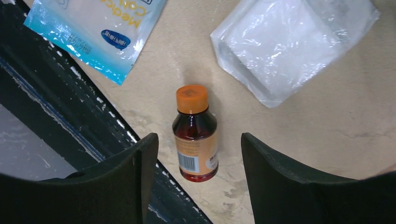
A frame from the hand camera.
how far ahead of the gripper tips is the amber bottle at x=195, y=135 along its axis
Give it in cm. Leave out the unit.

2

